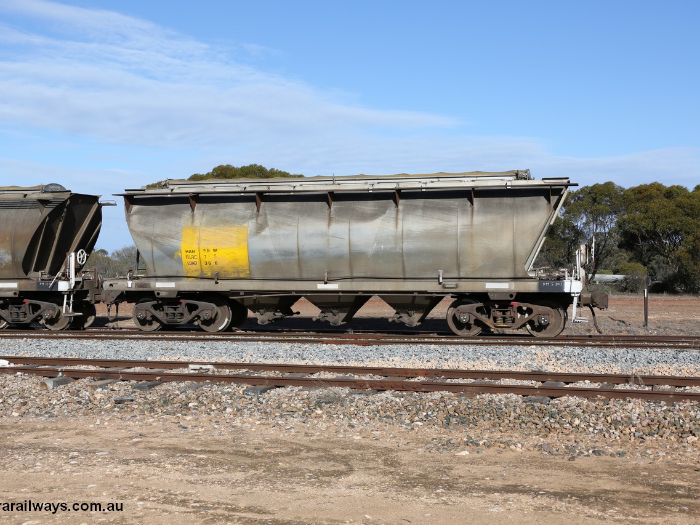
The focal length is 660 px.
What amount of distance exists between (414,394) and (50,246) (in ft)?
42.3

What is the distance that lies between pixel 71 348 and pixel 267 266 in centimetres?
479

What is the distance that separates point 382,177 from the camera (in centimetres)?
1574

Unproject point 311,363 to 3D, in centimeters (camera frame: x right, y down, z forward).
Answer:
(-71, 187, 1222)

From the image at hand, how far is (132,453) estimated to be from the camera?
23.4ft

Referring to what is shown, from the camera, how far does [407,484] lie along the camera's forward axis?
6.17m

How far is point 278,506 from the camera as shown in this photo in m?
5.59

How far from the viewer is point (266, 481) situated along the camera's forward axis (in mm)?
6240

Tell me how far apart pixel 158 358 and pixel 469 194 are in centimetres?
767

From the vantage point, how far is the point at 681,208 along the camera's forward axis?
130 ft

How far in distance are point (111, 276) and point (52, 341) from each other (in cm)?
1718

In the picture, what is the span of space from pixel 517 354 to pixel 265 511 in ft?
27.0

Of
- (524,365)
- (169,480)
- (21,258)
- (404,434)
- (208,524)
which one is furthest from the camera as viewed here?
(21,258)

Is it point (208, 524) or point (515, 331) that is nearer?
point (208, 524)

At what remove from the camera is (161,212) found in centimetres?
1681

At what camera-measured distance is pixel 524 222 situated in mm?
14824

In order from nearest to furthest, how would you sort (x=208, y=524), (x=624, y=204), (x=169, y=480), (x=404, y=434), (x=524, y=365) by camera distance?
1. (x=208, y=524)
2. (x=169, y=480)
3. (x=404, y=434)
4. (x=524, y=365)
5. (x=624, y=204)

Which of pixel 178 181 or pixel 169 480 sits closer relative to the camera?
pixel 169 480

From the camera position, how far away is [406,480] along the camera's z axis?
6.28 m

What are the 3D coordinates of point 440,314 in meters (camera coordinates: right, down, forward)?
(3.16, 1.81, 23.12)

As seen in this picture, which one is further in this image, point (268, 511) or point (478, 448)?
point (478, 448)

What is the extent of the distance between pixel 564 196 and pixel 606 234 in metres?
29.6

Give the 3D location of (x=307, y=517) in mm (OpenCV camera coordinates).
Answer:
(-345, 2070, 5350)
